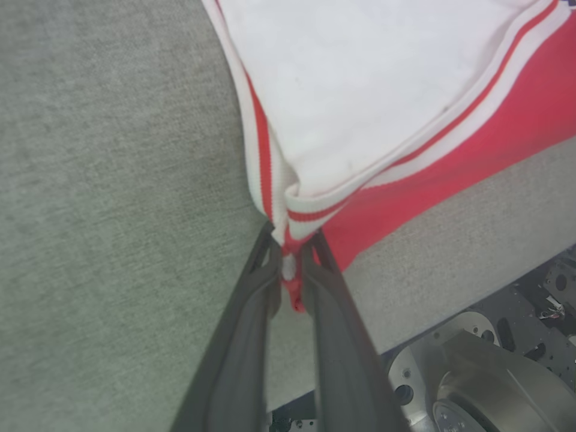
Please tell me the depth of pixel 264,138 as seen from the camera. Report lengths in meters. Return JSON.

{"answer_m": 0.107}

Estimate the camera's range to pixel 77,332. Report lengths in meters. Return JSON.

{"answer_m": 0.107}

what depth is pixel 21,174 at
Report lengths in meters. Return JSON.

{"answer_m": 0.096}

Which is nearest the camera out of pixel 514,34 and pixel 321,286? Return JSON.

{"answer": "pixel 321,286"}

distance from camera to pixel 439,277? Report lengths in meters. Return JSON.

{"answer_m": 0.138}

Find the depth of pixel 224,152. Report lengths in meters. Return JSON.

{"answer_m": 0.109}

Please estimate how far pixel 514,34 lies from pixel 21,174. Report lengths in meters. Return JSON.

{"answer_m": 0.205}

